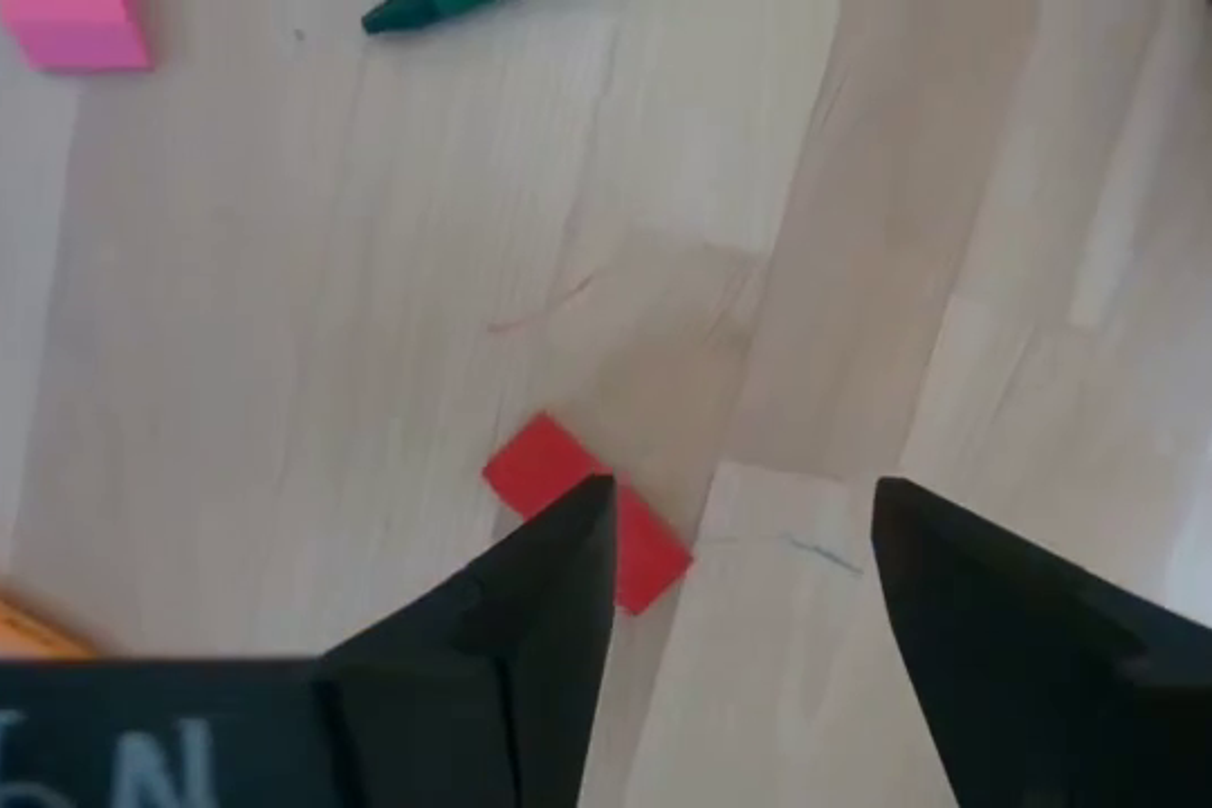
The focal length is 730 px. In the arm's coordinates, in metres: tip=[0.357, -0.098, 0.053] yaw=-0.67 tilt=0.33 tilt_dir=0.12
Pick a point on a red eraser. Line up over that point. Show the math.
Red eraser: pixel (537, 465)
Going straight down, the gripper lands at: (646, 446)
Gap right in the image ≈ -0.025 m
Gap up in the image ≈ -0.003 m
Image right, in the arm's axes = (cos(yaw), sin(yaw)) = (cos(-0.67), sin(-0.67)) = (0.784, -0.621)
Image up, in the arm's axes = (-sin(yaw), cos(yaw)) = (0.621, 0.784)
Move = gap right · image right + gap up · image up = -0.025 · (0.784, -0.621) + (-0.003) · (0.621, 0.784) = (-0.021, 0.013) m
New position = tip + move = (0.357, -0.098) + (-0.021, 0.013) = (0.336, -0.085) m
Length of the move = √((-0.021)² + 0.013²) = 0.025 m
Lined up before moving (within 0.02 m)? 0.025 ≥ 0.02, so no
